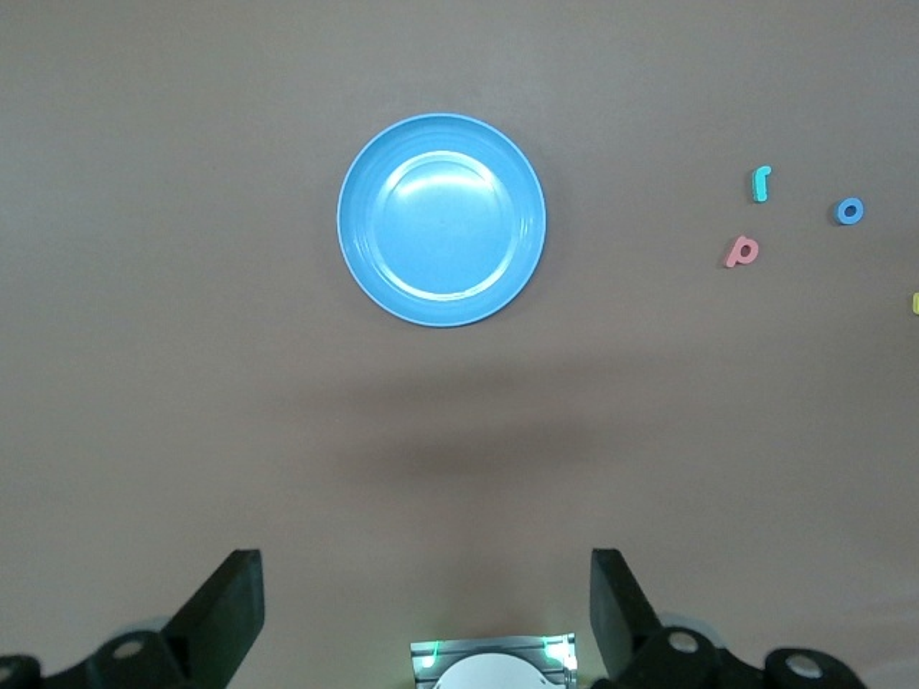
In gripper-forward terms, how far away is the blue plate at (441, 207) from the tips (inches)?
15.5
